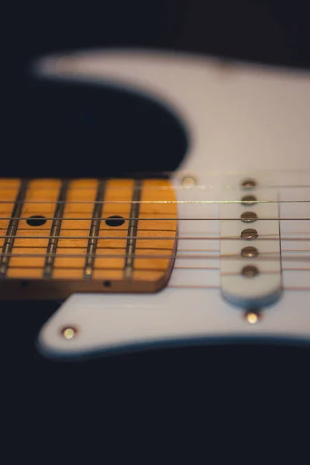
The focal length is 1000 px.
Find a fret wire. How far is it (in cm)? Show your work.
Pixel: (132, 230)
Edges: (127, 278), (138, 180)
Size in the image = √((138 − 127)² + (278 − 180)²) = 99 px
Physical size ≈ 3.0 cm
Depth = focal length × physical size / size in the image = 1000 × 3.0 / 99 = 30.3 cm
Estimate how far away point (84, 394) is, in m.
0.285
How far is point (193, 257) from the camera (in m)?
0.300
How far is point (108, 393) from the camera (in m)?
0.285
